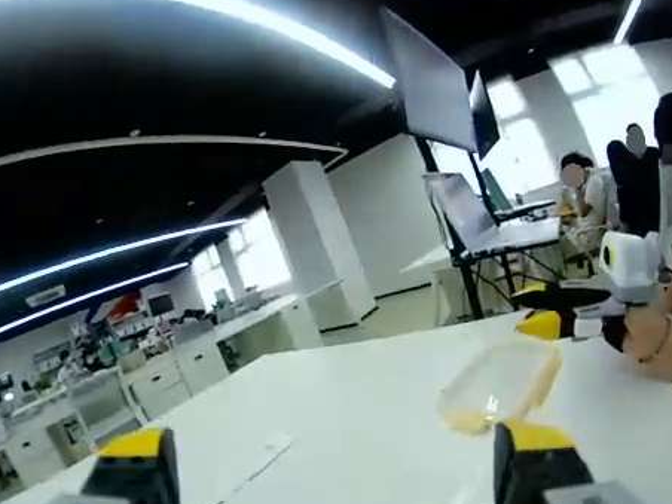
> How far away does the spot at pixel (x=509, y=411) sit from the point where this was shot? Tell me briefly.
Approximately 0.32 m.
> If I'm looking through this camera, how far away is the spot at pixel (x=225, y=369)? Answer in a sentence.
Its depth is about 2.31 m.
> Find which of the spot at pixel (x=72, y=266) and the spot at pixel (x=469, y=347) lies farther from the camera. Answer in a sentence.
The spot at pixel (x=72, y=266) is the farther one.
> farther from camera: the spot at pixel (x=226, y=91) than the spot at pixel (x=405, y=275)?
no
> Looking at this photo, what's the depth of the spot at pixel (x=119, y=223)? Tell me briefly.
About 3.53 m from the camera.
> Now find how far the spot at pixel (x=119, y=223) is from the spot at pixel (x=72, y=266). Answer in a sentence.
My estimate is 1.25 m.
